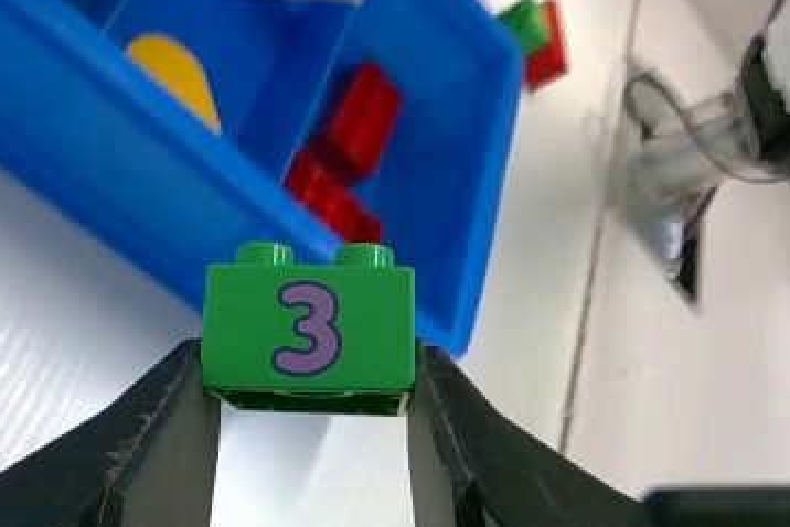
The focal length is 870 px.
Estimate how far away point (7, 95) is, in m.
0.284
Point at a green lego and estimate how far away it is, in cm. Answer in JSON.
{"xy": [296, 336], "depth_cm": 13.0}
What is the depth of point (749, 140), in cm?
62.9
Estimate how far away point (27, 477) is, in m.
0.089
